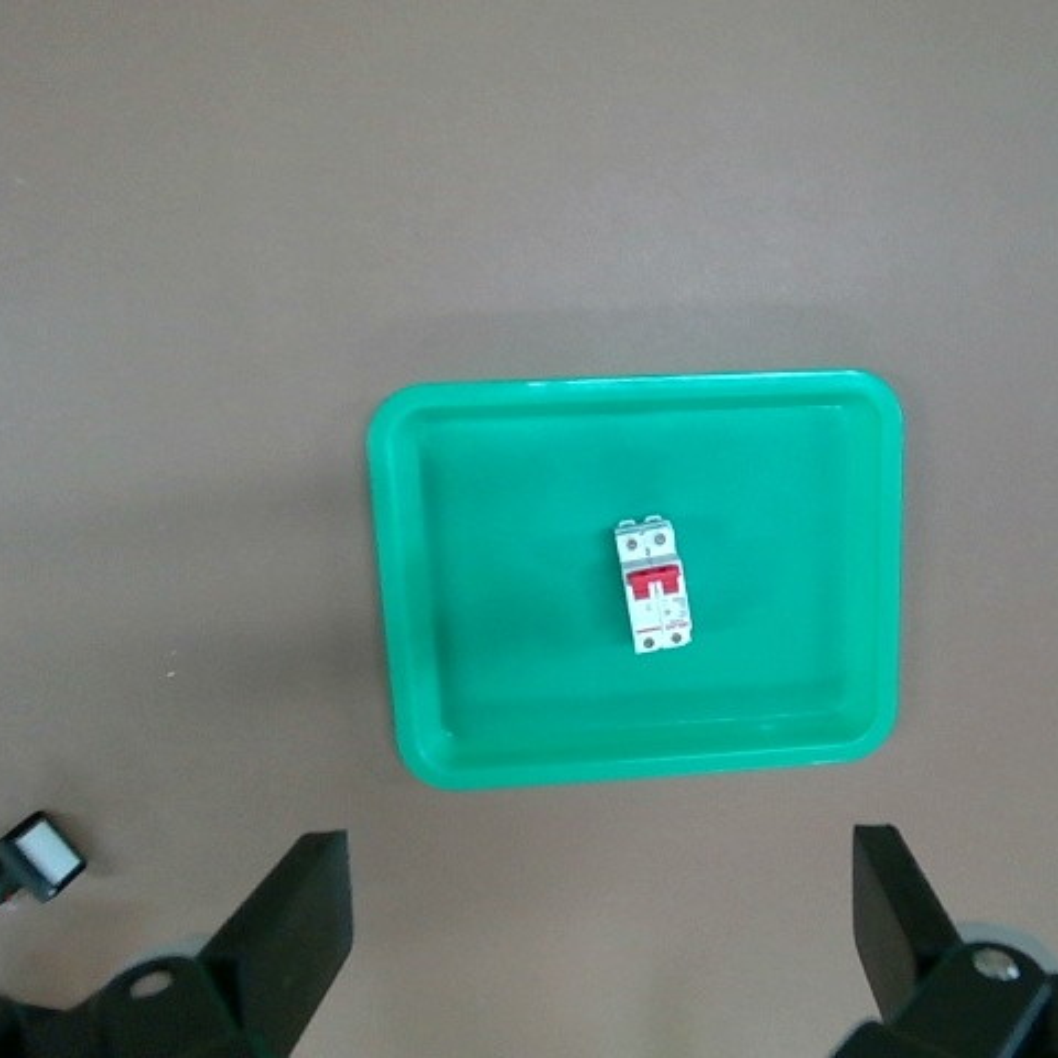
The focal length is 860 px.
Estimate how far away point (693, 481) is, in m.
0.561
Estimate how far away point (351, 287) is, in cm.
51.9
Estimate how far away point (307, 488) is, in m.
0.540
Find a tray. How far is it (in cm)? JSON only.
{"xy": [477, 486], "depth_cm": 54.9}
